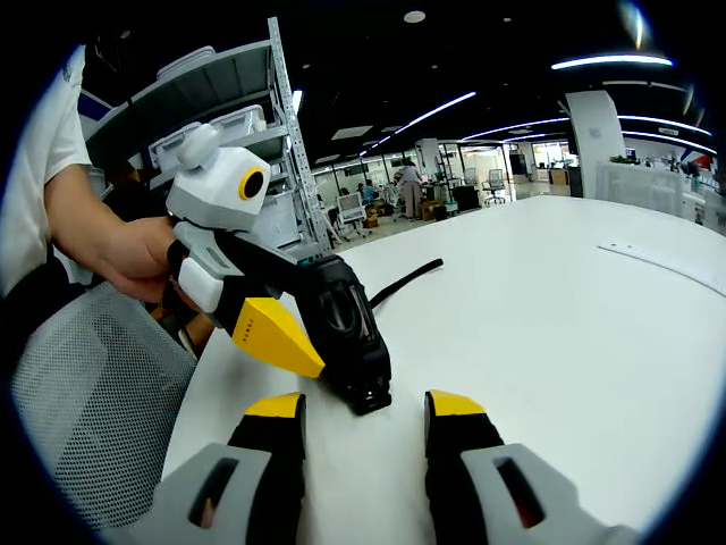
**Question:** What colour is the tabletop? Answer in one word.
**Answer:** White

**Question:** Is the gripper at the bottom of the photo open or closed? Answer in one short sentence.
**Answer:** The gripper is open.

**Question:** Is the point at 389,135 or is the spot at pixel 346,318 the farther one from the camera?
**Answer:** the point at 389,135

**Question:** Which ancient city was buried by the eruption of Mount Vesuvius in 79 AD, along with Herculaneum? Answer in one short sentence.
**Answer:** The city was Pompeii.

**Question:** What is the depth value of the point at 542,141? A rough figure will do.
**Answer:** 4.3 m

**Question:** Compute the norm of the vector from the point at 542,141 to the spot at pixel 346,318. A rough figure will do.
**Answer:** 7.2 m

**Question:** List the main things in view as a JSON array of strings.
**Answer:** ["table", "gripper fingers", "hand-held device", "person's arm", "mesh chair", "metal shelving", "storage bins", "ceiling lights", "office chairs", "pillar"]

